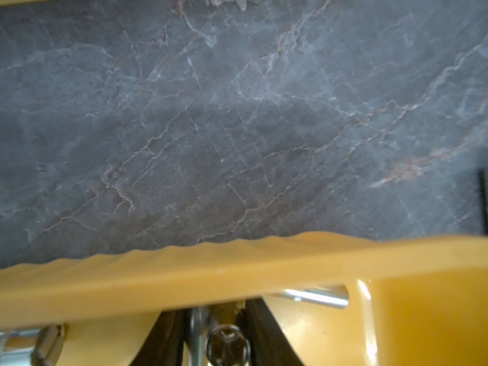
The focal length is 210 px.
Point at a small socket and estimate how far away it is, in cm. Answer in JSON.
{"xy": [227, 346], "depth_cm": 7.2}
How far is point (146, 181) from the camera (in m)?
0.101
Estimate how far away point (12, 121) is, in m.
0.096
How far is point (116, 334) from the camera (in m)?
0.095
